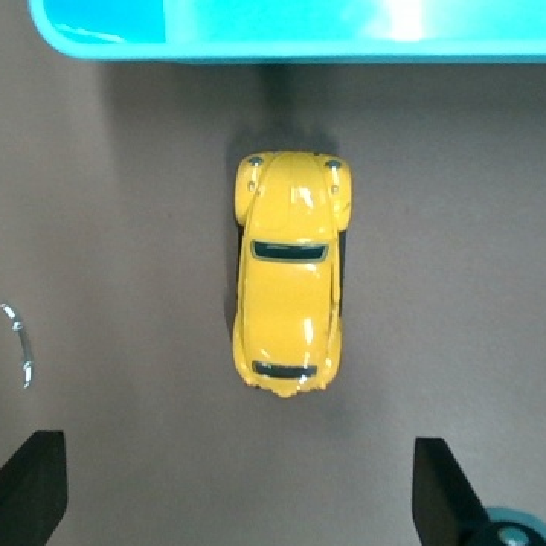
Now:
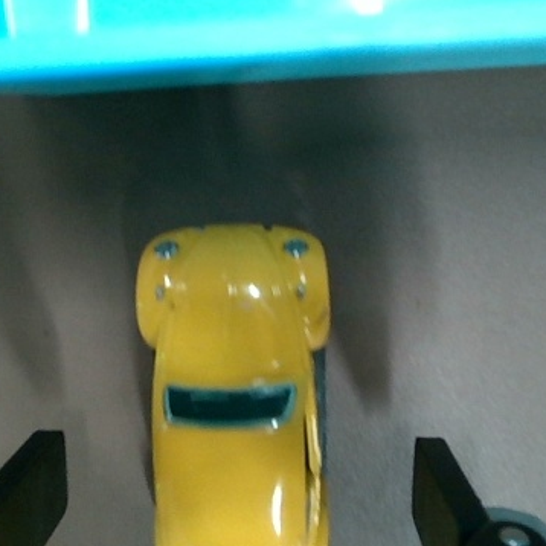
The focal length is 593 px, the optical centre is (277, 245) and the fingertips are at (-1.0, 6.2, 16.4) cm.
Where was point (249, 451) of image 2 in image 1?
[298, 278]
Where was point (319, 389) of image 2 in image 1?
[341, 252]
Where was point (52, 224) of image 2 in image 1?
[180, 143]
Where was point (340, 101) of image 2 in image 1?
[382, 79]
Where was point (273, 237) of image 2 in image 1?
[320, 158]
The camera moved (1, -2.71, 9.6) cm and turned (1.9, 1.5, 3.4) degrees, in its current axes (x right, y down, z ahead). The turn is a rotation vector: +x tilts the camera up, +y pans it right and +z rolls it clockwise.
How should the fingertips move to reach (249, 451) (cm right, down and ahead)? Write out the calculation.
In image 1: (298, 278)
Lens distortion: small
Corrected for the turn = (298, 278) rotated by (-1.9, -1.5, -3.4) degrees = (285, 297)
Shift in y = 297 - 451 = -154 px
Pixels from centre = 297 - 245 = 52 px
Depth = (focal length * move down - pixels from centre * move ahead) / shift = (593 * (-2.71) - 52 * 9.6) / (-154) = (-1607.03 - 499.2) / (-154) = -2106.23 / (-154) = 13.7 cm
Right of the camera = (x - centre x) * depth / focal length = (249 - 277) * 13.7 / 593 = -0.6 cm
Down from the camera = (y - centre y) * depth / focal length = (451 - 245) * 13.7 / 593 = 4.8 cm
Offset = (right, down, depth) - fingertips = (-0.6, 4.8, 13.7) - (-1.0, 6.2, 16.4) = (0.4, -1.4, -2.7) cm
Between the fingers? maybe
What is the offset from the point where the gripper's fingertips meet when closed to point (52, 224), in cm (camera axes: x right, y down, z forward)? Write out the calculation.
In image 1: (180, 143)
Lens distortion: small
Corrected for the turn = (180, 143) rotated by (-1.9, -1.5, -3.4) degrees = (159, 169)
Shift in x = 159 - 52 = 107 px
Pixels from centre = 159 - 277 = -118 px
Depth = (focal length * move right - pixels from centre * move ahead) / shift = (593 * 1 - (-118) * 9.6) / 107 = (593 - (-1132.8)) / 107 = 1725.8 / 107 = 16.1 cm
Right of the camera = (x - centre x) * depth / focal length = (52 - 277) * 16.1 / 593 = -6.1 cm
Down from the camera = (y - centre y) * depth / focal length = (224 - 245) * 16.1 / 593 = -0.6 cm
Offset = (right, down, depth) - fingertips = (-6.1, -0.6, 16.1) - (-1.0, 6.2, 16.4) = (-5.1, -6.8, -0.3) cm
Between the fingers? no
